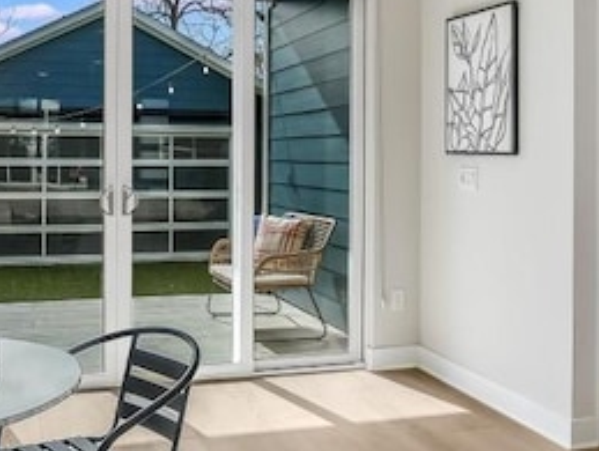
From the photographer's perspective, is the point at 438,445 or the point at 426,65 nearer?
the point at 438,445

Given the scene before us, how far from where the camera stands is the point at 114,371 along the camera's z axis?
4.28m

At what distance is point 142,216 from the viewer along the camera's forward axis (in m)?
4.32

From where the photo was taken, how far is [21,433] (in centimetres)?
367

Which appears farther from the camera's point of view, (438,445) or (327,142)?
(327,142)

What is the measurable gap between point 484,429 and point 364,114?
6.00 feet

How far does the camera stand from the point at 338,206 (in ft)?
15.7

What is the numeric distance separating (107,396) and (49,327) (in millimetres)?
485

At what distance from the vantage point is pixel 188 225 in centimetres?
445

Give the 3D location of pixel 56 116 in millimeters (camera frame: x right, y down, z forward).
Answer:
(-1277, -571, 4130)

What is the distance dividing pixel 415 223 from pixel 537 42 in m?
1.43

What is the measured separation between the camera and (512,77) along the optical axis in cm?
383

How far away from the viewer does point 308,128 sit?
15.4 ft

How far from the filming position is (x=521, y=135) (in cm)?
384

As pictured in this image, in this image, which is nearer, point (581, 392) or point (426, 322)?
point (581, 392)

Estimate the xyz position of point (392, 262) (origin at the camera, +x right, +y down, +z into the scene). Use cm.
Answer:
(53, 20, 475)

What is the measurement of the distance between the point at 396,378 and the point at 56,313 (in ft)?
6.22

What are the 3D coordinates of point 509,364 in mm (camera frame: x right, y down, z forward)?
(997, 653, 4011)

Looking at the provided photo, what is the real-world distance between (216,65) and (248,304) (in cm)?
135

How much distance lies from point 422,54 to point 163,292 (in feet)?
6.62

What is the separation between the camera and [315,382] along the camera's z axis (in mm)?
4507
